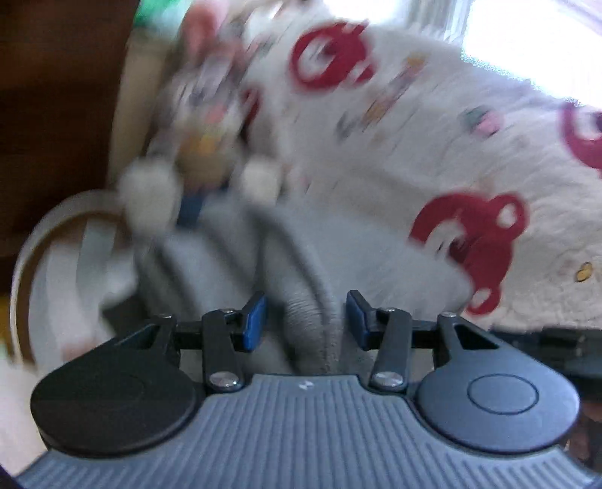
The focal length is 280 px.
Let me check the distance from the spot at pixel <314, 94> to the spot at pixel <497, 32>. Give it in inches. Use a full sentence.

A straight line from the spot at pixel <314, 94> to the spot at pixel <497, 32> would be 71 in long.

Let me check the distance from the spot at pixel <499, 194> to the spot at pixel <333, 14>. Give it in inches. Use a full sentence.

A straight line from the spot at pixel <499, 194> to the spot at pixel <333, 14> would be 21 in long.

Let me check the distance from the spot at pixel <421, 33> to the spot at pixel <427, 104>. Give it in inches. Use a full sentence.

A straight line from the spot at pixel <421, 33> to the spot at pixel <427, 104> would be 7 in long.

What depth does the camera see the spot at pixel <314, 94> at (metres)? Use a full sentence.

Seen from the camera, the spot at pixel <314, 94> lies at a depth of 0.51 m.

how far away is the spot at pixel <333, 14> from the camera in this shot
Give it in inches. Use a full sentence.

The spot at pixel <333, 14> lies at roughly 19 in from the camera.

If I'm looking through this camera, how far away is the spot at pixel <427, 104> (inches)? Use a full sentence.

Relative to the camera, the spot at pixel <427, 104> sits at a depth of 17 in.

